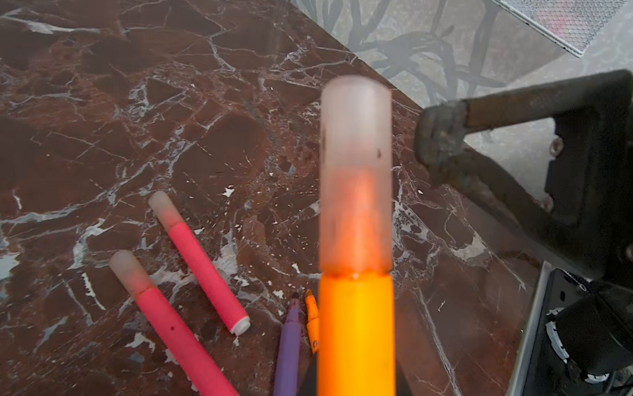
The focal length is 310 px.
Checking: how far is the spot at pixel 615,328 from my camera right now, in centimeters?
25.4 centimeters
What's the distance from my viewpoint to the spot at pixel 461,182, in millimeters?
91 millimeters
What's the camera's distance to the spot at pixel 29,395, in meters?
0.204 meters
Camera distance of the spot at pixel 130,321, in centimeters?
23.8 centimeters
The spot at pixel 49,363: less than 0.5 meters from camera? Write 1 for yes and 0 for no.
1
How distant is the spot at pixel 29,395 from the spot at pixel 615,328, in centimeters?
43.2 centimeters
